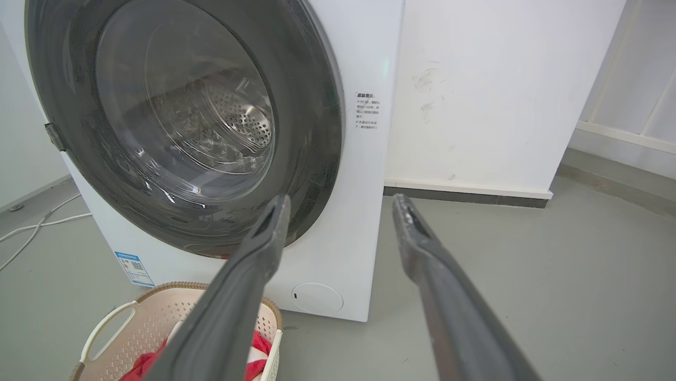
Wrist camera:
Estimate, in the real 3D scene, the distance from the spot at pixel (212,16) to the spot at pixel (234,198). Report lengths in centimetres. Roughly 27.0 cm.
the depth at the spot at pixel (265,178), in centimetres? Roughly 40.8 cm.
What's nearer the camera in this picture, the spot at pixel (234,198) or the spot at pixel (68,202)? The spot at pixel (234,198).
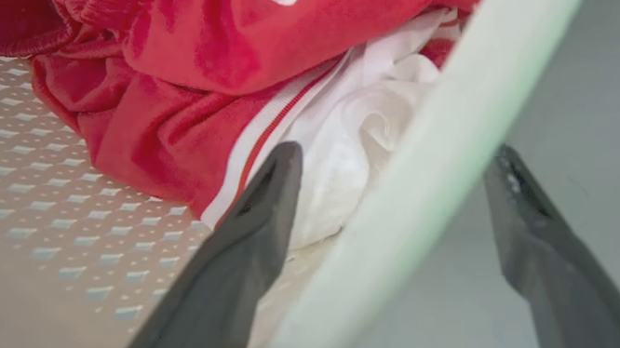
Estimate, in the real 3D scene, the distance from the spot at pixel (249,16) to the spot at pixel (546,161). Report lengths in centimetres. Roughly 15.8 cm.
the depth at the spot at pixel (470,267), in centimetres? Roughly 22.3 cm.
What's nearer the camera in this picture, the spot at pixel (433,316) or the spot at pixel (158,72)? The spot at pixel (158,72).
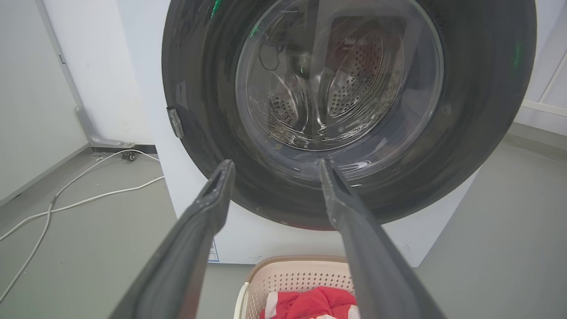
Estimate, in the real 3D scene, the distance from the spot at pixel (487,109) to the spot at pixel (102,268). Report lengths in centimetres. Roughly 94.1 cm.
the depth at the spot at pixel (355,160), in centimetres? Roughly 41.9 cm.
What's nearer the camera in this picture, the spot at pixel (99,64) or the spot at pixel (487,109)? The spot at pixel (487,109).
